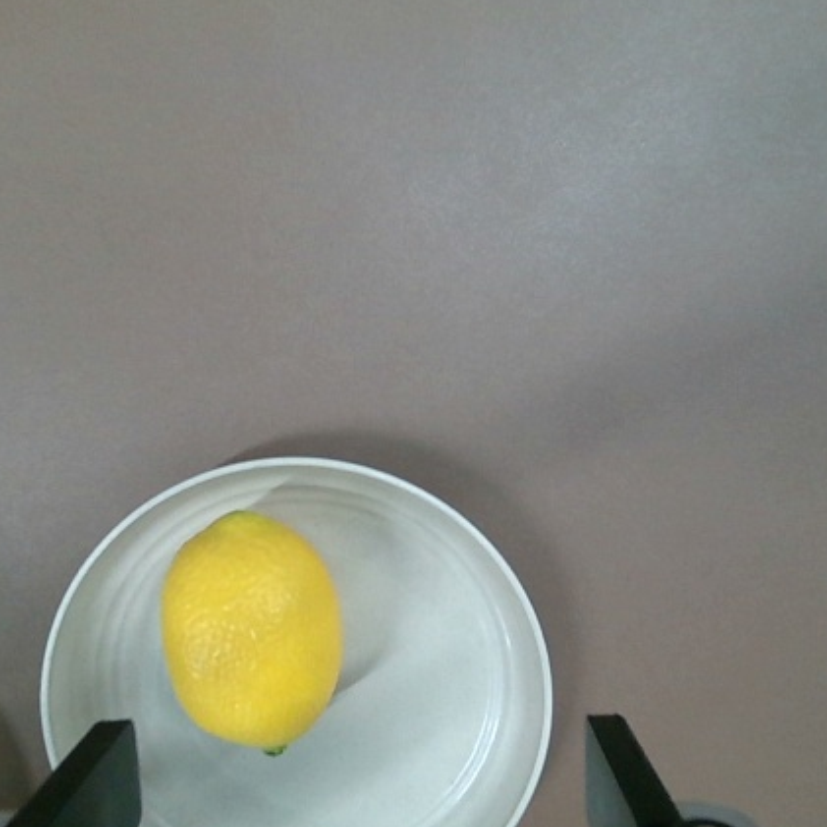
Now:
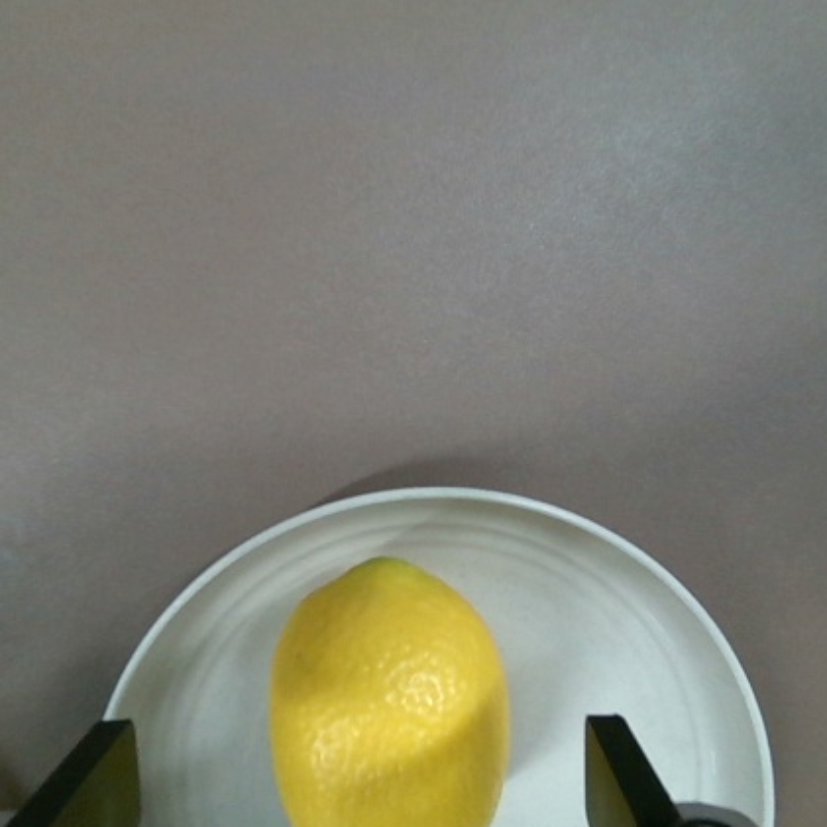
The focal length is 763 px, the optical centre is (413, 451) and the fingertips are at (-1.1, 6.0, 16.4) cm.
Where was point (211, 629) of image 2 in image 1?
[124, 575]
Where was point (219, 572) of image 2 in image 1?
[122, 530]
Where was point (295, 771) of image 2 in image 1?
[177, 666]
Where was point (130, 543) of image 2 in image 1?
[64, 514]
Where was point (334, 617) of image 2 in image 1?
[197, 554]
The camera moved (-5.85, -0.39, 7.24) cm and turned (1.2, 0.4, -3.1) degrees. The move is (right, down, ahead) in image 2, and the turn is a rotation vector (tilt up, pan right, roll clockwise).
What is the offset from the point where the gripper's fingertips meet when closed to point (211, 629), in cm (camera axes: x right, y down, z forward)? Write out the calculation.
Match in image 1: (124, 575)
Lens distortion: small
With the camera's turn undone = (124, 575) rotated by (-1.2, -0.4, 3.1) degrees = (110, 576)
Disparity in x = 110 - 211 = -101 px
Pixels from centre = 110 - 413 = -303 px
Depth = (focal length · move right - pixels from centre · move ahead) / disparity = (763 · (-5.85) - (-303) · 7.24) / (-101) = (-4463.55 - (-2193.72)) / (-101) = -2269.83 / (-101) = 22.5 cm
Right of the camera = (x - centre x) · depth / focal length = (211 - 413) · 22.5 / 763 = -6.0 cm
Down from the camera = (y - centre y) · depth / focal length = (629 - 451) · 22.5 / 763 = 5.2 cm
From the fingertips = (right, down, depth) - fingertips = (-6.0, 5.2, 22.5) - (-1.1, 6.0, 16.4) = (-4.9, -0.8, 6.1) cm
If I closed now, would that point be between the fingertips? no
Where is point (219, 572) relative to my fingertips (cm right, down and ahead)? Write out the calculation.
Match in image 1: (122, 530)
Lens distortion: small
With the camera's turn undone = (122, 530) rotated by (-1.2, -0.4, 3.1) degrees = (111, 530)
Disparity in x = 111 - 219 = -108 px
Pixels from centre = 111 - 413 = -302 px
Depth = (focal length · move right - pixels from centre · move ahead) / disparity = (763 · (-5.85) - (-302) · 7.24) / (-108) = (-4463.55 - (-2186.48)) / (-108) = -2277.07 / (-108) = 21.1 cm
Right of the camera = (x - centre x) · depth / focal length = (219 - 413) · 21.1 / 763 = -5.4 cm
Down from the camera = (y - centre y) · depth / focal length = (572 - 451) · 21.1 / 763 = 3.3 cm
From the fingertips = (right, down, depth) - fingertips = (-5.4, 3.3, 21.1) - (-1.1, 6.0, 16.4) = (-4.3, -2.7, 4.7) cm
If I closed now, would that point be between the fingertips? no
